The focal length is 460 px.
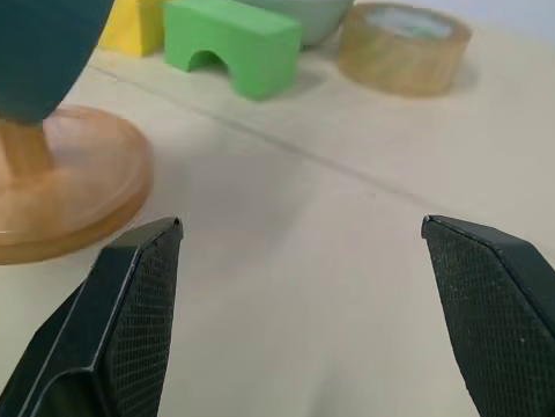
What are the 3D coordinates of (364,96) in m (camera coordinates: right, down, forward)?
(0.075, -0.096, 0.396)

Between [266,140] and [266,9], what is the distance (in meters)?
0.134

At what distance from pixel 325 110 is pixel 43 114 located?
246 millimetres

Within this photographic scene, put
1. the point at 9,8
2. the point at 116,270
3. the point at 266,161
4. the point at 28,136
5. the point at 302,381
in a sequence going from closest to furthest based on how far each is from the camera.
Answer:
1. the point at 116,270
2. the point at 9,8
3. the point at 302,381
4. the point at 28,136
5. the point at 266,161

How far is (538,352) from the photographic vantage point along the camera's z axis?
0.205 feet

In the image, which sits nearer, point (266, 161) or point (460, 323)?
point (460, 323)

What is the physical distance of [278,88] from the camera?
1.193 feet

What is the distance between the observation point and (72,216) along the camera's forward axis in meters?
0.221

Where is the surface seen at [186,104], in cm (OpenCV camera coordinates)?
(-6.8, -7.7, 34.0)

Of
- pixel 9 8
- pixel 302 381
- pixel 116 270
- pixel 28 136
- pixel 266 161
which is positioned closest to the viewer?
pixel 116 270

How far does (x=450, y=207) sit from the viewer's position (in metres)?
0.282

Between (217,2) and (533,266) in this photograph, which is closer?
(533,266)

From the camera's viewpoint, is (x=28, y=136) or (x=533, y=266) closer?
(x=533, y=266)

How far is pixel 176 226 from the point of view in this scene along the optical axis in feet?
0.322

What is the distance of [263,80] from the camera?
343mm

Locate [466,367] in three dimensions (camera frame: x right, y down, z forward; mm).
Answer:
(34, 29, 83)

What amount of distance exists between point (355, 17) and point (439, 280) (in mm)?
353

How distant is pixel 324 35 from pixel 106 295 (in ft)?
1.316

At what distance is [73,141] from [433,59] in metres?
0.291

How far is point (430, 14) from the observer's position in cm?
43.8

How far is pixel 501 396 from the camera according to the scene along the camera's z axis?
0.071m

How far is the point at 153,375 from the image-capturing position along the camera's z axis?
7.4 cm

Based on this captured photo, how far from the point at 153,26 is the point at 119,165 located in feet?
0.596
